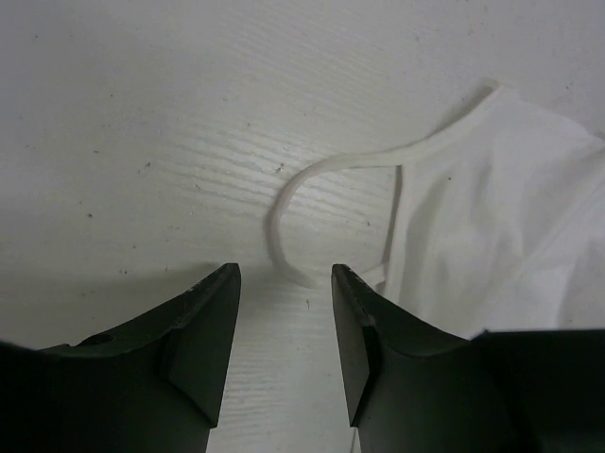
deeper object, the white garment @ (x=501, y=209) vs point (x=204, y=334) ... The white garment @ (x=501, y=209)
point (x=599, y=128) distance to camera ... 26.8 centimeters
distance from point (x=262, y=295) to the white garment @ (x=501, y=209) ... 16.2 centimeters
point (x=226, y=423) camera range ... 16.3 centimeters
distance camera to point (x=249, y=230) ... 16.2 centimeters
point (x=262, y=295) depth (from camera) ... 16.6 centimeters
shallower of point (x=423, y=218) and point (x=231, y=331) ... Point (x=231, y=331)
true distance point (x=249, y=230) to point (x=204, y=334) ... 6.7 centimeters
